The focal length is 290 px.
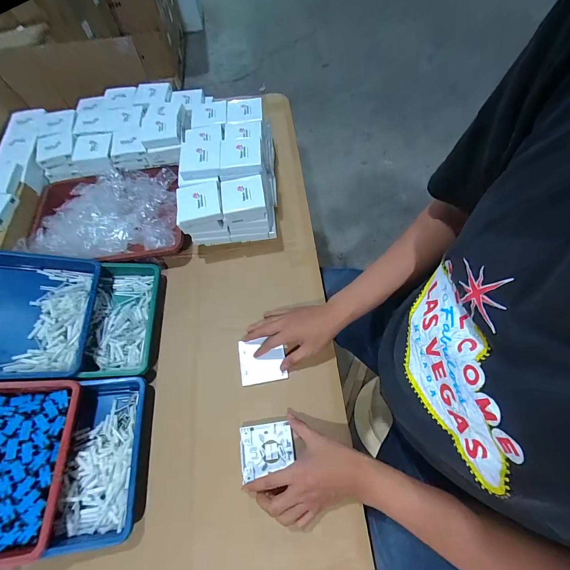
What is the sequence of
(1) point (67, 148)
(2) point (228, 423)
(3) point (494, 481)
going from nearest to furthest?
(3) point (494, 481), (2) point (228, 423), (1) point (67, 148)

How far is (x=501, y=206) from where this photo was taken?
0.770 feet

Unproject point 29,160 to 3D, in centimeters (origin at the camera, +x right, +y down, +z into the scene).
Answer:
(-57.1, -27.8, 66.5)

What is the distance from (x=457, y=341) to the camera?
0.27 meters

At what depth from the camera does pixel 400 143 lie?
5.807 ft

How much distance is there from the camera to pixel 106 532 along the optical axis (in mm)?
428

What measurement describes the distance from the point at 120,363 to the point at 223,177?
0.41 meters

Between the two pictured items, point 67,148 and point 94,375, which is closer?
point 94,375

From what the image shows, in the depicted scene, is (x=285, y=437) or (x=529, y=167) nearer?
(x=529, y=167)

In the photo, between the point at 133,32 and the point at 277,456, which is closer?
the point at 277,456

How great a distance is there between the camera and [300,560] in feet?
1.41

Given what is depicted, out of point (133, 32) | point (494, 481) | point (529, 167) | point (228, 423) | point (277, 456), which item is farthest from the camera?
point (133, 32)

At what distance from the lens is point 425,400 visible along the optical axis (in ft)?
1.03

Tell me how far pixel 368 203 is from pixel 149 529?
5.514ft

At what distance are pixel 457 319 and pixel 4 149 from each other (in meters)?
0.94

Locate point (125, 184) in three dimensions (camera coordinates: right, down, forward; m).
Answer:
(-0.370, -0.233, 0.687)

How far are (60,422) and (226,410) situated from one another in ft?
0.90

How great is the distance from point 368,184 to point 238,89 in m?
1.07

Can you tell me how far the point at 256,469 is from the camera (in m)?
0.46

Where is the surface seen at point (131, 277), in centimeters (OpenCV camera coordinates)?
(-32.5, -1.5, 62.4)

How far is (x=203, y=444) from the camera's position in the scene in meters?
0.55

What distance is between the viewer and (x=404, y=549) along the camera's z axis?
1.384 feet

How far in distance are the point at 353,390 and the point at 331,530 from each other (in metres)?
0.75
